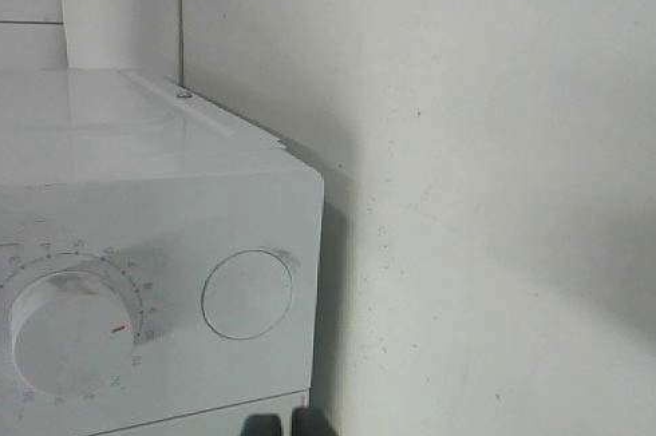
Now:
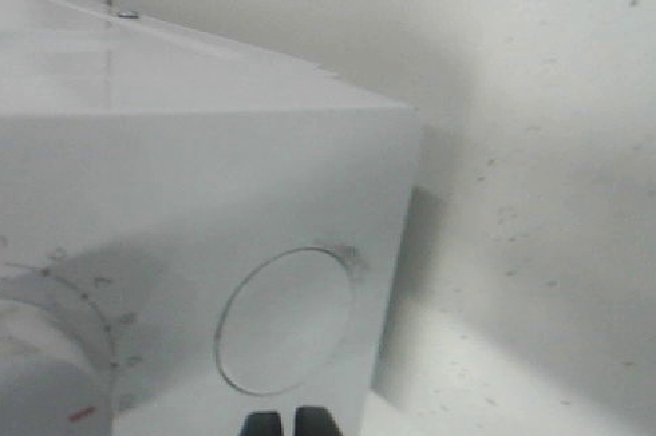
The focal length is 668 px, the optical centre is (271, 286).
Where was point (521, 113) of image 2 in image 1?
[385, 169]
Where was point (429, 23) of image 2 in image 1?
[345, 113]
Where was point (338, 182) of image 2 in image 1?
[268, 212]
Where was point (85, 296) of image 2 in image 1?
[124, 272]
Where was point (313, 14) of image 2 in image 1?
[294, 103]
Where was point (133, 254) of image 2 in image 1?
[148, 251]
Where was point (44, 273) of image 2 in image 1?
[102, 259]
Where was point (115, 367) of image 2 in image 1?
[142, 313]
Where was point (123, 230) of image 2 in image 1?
[143, 238]
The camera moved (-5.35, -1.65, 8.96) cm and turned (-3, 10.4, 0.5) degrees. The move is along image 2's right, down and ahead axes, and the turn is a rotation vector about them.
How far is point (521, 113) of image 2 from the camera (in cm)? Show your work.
In image 1: (385, 169)
Lens distortion: small
Without the rotation = (385, 169) rotated by (3, -10.4, -0.5) degrees = (262, 134)
Disparity in x = 262 - 521 = -259 px
Pixels from centre = 262 - 271 = -9 px
Depth = (focal length · move right - pixels from centre · move ahead) / disparity = (668 · (-5.35) - (-9) · 8.96) / (-259) = (-3573.8 - (-80.64)) / (-259) = -3493.16 / (-259) = 13.5 cm
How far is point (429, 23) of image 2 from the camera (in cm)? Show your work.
In image 1: (345, 113)
Lens distortion: small
Without the rotation = (345, 113) rotated by (3, -10.4, -0.5) degrees = (222, 76)
Disparity in x = 222 - 429 = -207 px
Pixels from centre = 222 - 271 = -49 px
Depth = (focal length · move right - pixels from centre · move ahead) / disparity = (668 · (-5.35) - (-49) · 8.96) / (-207) = (-3573.8 - (-439.04)) / (-207) = -3134.76 / (-207) = 15.1 cm
